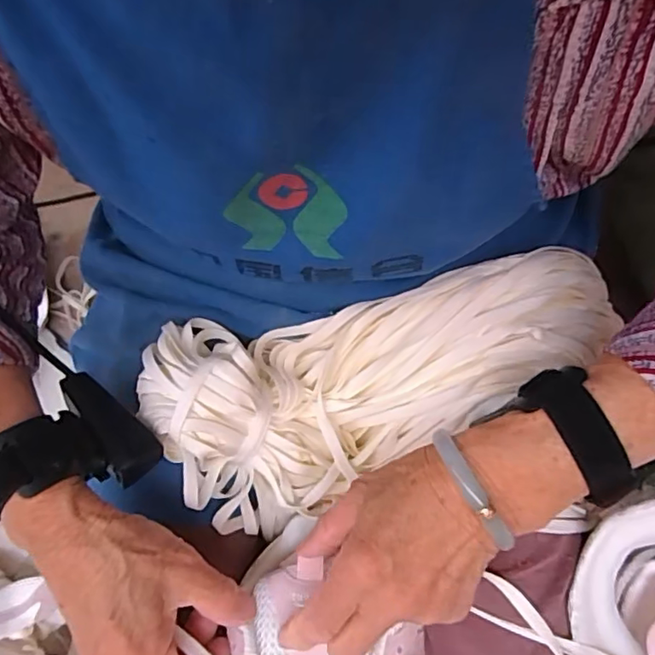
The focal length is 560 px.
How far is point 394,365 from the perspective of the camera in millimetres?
361

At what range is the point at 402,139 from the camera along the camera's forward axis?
24.0 centimetres

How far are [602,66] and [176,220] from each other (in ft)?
0.71

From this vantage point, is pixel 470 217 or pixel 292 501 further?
pixel 292 501

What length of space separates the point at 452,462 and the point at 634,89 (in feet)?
0.59

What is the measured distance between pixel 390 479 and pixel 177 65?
213mm

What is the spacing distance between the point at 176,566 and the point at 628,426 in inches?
9.11

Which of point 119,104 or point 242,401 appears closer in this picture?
point 119,104

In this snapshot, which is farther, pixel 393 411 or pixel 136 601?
pixel 393 411

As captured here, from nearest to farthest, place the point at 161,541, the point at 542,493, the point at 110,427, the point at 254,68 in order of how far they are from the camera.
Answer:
the point at 254,68 < the point at 542,493 < the point at 161,541 < the point at 110,427

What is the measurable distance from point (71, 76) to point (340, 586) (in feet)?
0.84

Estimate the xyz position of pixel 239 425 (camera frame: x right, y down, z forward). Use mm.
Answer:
(-55, 61, 349)

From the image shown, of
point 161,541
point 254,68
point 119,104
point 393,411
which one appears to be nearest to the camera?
point 254,68

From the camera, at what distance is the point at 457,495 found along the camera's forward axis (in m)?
0.27

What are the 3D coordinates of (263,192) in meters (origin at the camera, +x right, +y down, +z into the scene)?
(-0.033, -0.069, 0.282)

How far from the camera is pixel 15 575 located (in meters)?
0.66

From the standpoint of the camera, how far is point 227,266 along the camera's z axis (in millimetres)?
344

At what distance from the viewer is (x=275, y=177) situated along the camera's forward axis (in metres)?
0.27

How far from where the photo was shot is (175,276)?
40.4 cm

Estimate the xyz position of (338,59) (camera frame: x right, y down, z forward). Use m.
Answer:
(0.004, -0.101, 0.210)

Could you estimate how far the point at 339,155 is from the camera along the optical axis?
0.26 meters

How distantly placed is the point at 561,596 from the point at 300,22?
329 mm

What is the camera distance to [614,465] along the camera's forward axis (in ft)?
0.85
